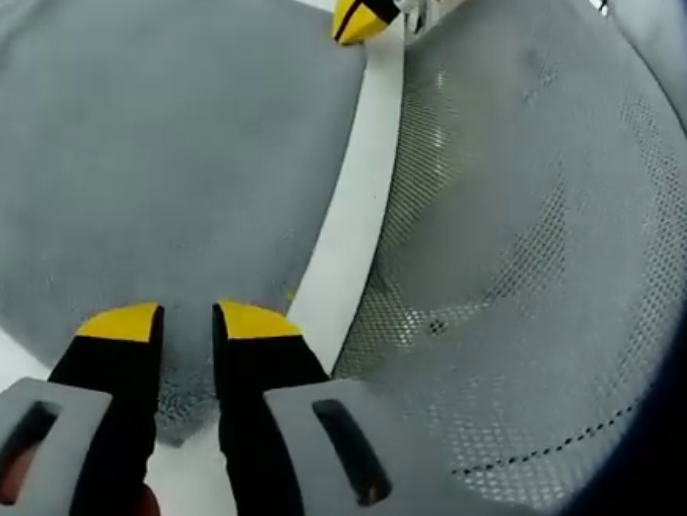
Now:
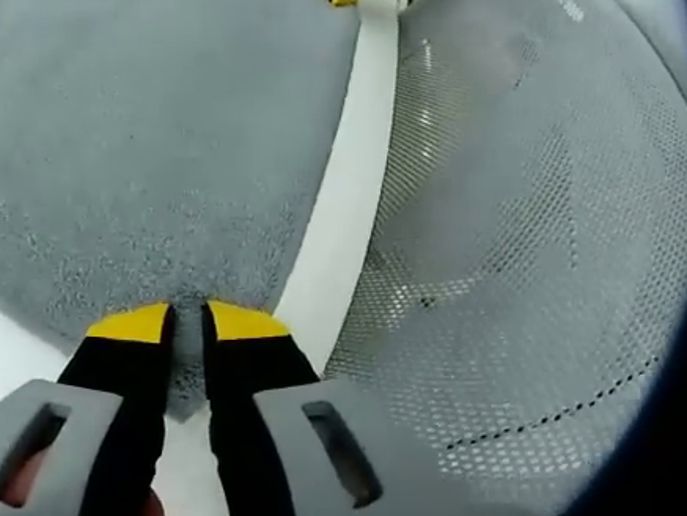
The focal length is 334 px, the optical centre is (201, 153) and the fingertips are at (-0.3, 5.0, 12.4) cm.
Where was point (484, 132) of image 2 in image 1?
[487, 163]
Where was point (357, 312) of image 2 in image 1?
[362, 332]
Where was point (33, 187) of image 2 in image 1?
[48, 227]
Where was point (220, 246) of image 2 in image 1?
[227, 278]
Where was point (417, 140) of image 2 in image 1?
[421, 170]
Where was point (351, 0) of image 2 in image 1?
[358, 40]
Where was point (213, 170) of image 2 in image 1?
[219, 210]
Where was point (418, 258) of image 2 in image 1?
[421, 283]
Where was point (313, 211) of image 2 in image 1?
[316, 244]
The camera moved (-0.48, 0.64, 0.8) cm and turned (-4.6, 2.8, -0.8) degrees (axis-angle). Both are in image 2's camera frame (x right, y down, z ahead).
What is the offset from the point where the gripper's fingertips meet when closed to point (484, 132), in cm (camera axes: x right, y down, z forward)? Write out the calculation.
Match in image 1: (487, 163)
Lens distortion: too large to triangulate
Depth by eye ≈ 13.4 cm
Right of the camera ≈ 15.7 cm
Down from the camera ≈ -1.1 cm
From the fingertips = (right, down, depth) − fingertips = (15.7, -1.1, 13.4) − (-0.3, 5.0, 12.4) = (16.0, -6.1, 1.0) cm
Between the fingers? no
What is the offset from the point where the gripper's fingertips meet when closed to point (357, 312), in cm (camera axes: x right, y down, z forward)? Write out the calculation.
Match in image 1: (362, 332)
Lens distortion: too large to triangulate
Depth by eye ≈ 13.0 cm
Right of the camera ≈ 7.3 cm
Down from the camera ≈ 7.4 cm
From the fingertips = (right, down, depth) − fingertips = (7.3, 7.4, 13.0) − (-0.3, 5.0, 12.4) = (7.6, 2.4, 0.6) cm
Between the fingers? no
